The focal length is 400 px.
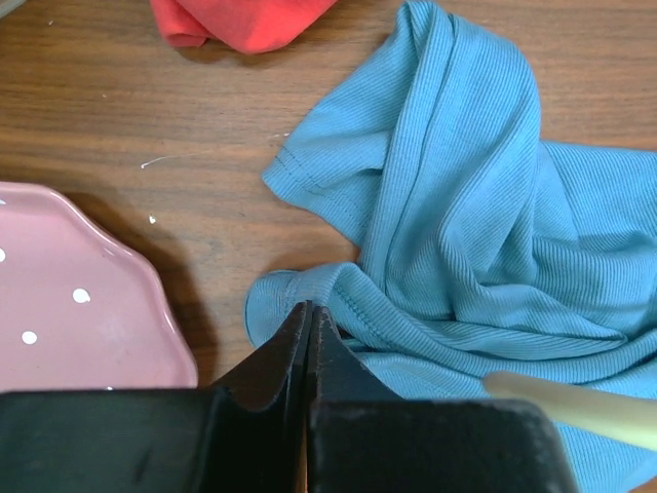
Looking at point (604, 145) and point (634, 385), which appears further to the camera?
point (604, 145)

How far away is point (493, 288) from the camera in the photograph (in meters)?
0.170

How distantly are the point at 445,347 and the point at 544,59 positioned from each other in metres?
0.150

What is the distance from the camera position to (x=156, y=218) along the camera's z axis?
195 mm

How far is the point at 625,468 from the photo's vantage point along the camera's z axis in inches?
7.43

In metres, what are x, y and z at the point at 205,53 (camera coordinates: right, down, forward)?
(-0.061, -0.092, 0.186)

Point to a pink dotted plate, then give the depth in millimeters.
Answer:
[72,309], 188 millimeters

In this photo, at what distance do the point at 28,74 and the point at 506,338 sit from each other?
0.820 feet

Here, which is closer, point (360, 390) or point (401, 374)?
point (360, 390)

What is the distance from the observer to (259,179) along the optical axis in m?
0.195

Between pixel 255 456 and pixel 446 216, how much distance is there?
0.442 feet

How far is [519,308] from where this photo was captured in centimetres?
17.6

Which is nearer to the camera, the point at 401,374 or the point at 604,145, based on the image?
the point at 401,374

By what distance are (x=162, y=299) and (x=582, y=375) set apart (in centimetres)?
19.3

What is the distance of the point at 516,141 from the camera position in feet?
0.542

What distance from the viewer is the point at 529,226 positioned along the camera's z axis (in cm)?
18.2

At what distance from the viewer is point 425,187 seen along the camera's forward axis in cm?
17.4

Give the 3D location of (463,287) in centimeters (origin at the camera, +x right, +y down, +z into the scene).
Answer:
(5.4, 1.6, 16.9)
